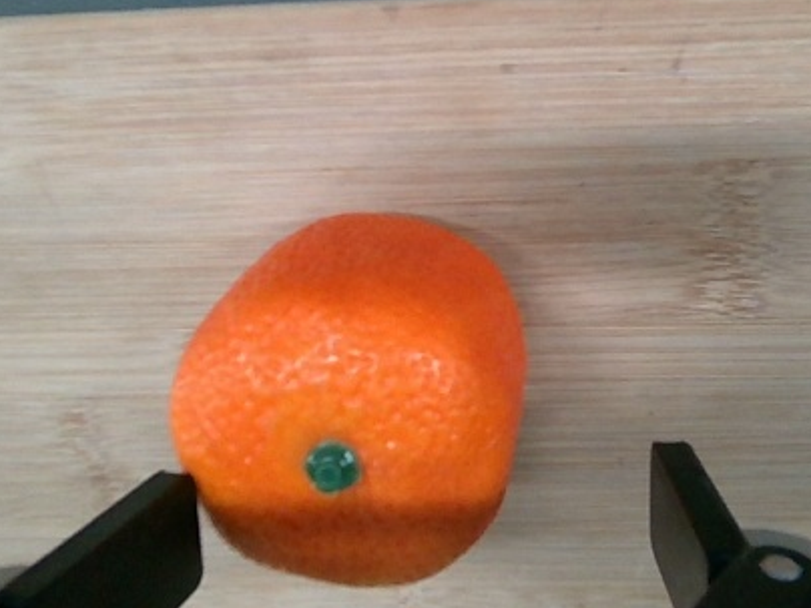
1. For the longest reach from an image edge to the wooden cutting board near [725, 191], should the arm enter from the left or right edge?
left
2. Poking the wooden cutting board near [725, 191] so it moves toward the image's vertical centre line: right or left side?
right
